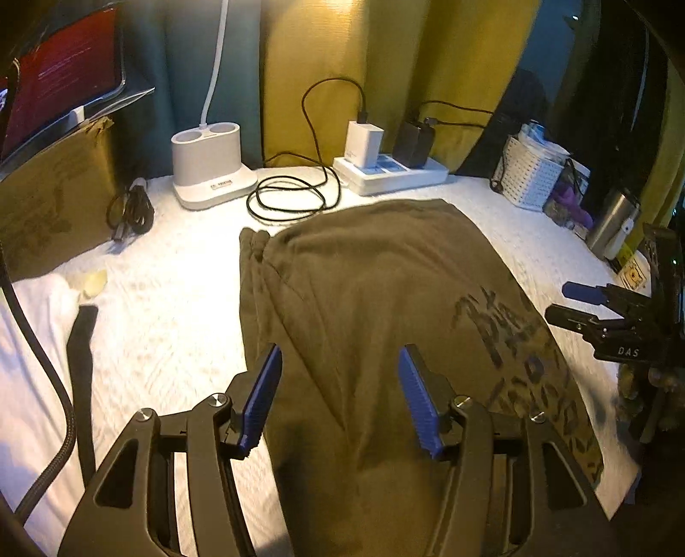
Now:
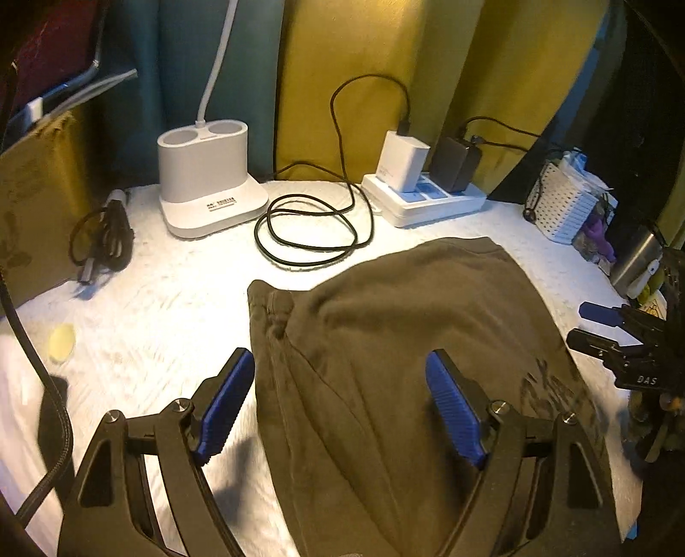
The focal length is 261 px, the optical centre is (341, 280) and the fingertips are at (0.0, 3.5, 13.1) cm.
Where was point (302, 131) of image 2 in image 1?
[282, 128]
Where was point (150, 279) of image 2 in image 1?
[168, 236]
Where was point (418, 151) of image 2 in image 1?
[374, 133]
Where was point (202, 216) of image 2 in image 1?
[206, 193]
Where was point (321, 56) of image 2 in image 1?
[292, 68]
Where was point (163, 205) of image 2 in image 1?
[176, 188]
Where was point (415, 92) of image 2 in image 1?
[368, 87]
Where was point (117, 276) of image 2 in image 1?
[141, 237]
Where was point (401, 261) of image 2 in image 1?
[354, 212]
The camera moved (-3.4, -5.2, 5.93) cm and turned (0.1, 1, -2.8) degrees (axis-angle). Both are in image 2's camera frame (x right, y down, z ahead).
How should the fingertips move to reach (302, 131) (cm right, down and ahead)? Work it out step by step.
Same point in image 1: (282, 128)
Lens distortion: too large to triangulate
Depth by eye ≈ 25.1 cm
Right of the camera ≈ -4.4 cm
Down from the camera ≈ -16.4 cm
Offset = (right, down, depth) − fingertips = (-4.4, -16.4, 25.1) − (0.0, 3.5, 13.1) = (-4.4, -19.9, 12.0) cm
Between the fingers? no
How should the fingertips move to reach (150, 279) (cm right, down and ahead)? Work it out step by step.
Same point in image 1: (168, 236)
Lens distortion: too large to triangulate
Depth by eye ≈ 15.9 cm
Right of the camera ≈ -14.5 cm
Down from the camera ≈ -0.1 cm
Offset = (right, down, depth) − fingertips = (-14.5, -0.1, 15.9) − (0.0, 3.5, 13.1) = (-14.5, -3.6, 2.8) cm
Between the fingers? no
